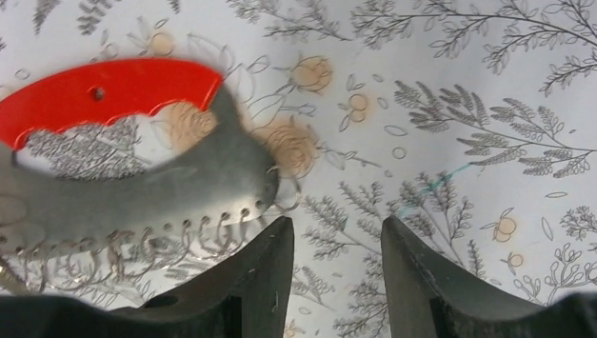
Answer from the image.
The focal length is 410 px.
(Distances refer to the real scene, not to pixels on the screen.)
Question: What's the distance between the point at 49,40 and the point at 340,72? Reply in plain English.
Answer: The segment joining the point at 49,40 and the point at 340,72 has a length of 13.9 cm.

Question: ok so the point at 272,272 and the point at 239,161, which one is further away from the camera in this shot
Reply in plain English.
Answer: Comparing how far the point at 272,272 and the point at 239,161 are from the camera, the farther is the point at 239,161.

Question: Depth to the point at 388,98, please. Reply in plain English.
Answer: The point at 388,98 has a depth from the camera of 19.9 cm.

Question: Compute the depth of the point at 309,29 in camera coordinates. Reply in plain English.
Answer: The camera sees the point at 309,29 at a depth of 19.6 cm.

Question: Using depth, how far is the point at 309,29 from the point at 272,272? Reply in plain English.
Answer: The distance separating the point at 309,29 and the point at 272,272 is roughly 13.0 cm.

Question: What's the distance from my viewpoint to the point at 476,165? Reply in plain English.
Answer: In this image, the depth of the point at 476,165 is roughly 20.1 cm.

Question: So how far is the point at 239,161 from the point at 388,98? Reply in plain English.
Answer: The Euclidean distance from the point at 239,161 to the point at 388,98 measures 8.0 cm.

